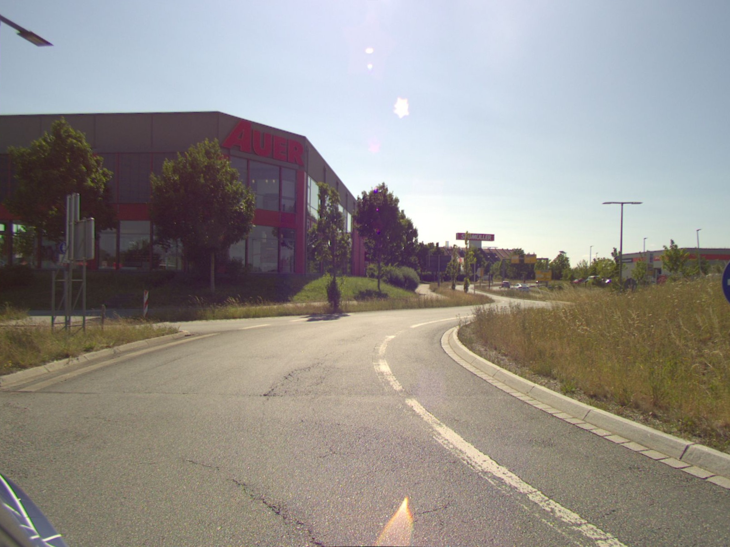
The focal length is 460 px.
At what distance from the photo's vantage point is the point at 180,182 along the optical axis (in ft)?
77.2

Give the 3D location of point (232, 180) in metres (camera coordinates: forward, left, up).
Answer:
(24.91, 7.18, 4.92)

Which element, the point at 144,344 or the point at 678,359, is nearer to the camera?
the point at 678,359

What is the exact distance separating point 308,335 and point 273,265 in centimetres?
2581

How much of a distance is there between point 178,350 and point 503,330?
6.95m

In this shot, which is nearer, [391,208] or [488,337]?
[488,337]

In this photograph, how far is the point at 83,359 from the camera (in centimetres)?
857

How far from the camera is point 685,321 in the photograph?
849cm

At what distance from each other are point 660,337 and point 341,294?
1555 cm

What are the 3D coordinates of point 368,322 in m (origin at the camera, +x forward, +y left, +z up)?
(16.30, -0.13, -1.69)

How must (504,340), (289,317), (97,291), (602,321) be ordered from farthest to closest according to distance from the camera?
(97,291), (289,317), (602,321), (504,340)

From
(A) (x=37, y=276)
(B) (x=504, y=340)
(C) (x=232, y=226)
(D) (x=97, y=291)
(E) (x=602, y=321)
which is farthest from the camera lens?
(A) (x=37, y=276)

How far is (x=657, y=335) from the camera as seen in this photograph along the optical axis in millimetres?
7859

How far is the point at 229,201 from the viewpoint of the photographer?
23.6 metres

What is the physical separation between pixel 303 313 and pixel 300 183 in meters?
18.3

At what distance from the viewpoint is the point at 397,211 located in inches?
1331

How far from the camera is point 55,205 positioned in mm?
26524

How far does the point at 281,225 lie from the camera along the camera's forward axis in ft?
113

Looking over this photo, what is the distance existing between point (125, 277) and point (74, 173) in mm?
8266

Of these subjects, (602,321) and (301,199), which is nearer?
(602,321)

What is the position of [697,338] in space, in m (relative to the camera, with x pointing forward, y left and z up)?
(7.05, -5.24, -1.00)

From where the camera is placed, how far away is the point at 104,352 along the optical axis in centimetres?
933

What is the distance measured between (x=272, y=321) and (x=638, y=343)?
1284cm
